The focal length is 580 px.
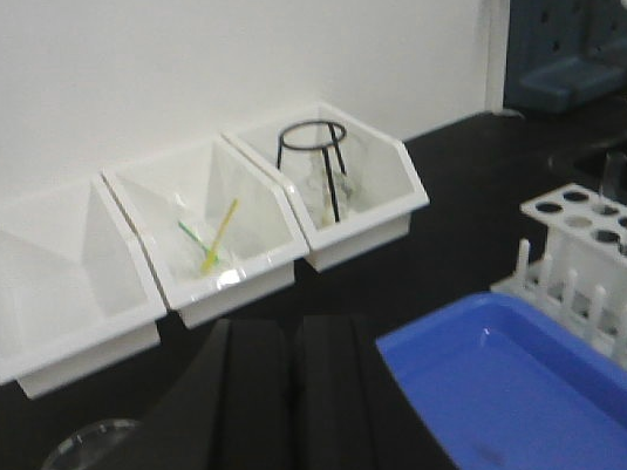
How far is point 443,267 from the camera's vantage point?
646mm

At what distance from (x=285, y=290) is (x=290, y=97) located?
28.7cm

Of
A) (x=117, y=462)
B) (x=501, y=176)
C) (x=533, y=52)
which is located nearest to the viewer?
(x=117, y=462)

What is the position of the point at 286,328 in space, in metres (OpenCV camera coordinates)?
(-0.028, 0.096, 0.588)

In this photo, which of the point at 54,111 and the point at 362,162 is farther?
the point at 362,162

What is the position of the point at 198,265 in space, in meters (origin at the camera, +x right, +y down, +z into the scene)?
(-0.134, 0.036, 0.667)

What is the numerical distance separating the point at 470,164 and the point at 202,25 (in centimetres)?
41.7

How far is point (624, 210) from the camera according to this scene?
53.4 cm

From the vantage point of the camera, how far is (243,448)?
0.077 meters

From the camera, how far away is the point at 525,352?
0.528 m

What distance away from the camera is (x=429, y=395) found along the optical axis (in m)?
0.503

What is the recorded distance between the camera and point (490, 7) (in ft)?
2.899

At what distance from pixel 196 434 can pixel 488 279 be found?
578mm

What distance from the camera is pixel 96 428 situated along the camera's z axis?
15.43 inches

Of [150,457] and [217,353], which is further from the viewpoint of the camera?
[217,353]

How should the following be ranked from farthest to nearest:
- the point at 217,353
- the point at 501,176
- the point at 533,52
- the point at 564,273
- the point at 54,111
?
the point at 533,52 → the point at 501,176 → the point at 54,111 → the point at 564,273 → the point at 217,353

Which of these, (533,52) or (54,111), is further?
(533,52)

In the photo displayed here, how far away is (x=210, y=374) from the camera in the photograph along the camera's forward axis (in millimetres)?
95

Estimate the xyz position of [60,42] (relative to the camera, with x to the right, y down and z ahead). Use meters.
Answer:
(-0.272, -0.207, 0.605)

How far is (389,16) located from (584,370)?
53.7cm

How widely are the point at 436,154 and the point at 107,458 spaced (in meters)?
0.835

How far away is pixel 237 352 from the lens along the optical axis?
4.30 inches

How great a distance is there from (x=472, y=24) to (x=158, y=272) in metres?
0.628
